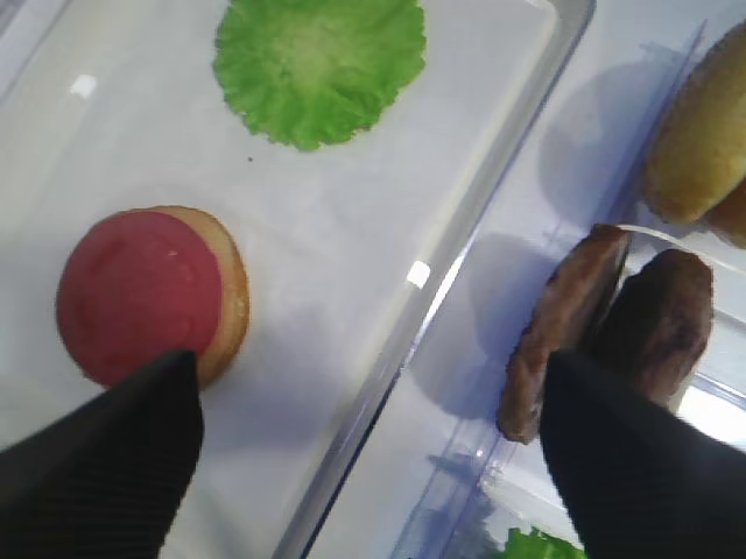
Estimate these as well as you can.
The forward distance from the fingertips along the gripper's axis to the lettuce at (309, 70) is 23 centimeters.
The lettuce at (309, 70) is positioned to the gripper's left.
To face the lettuce at (309, 70) head-on, the arm should shift in its camera frame up.
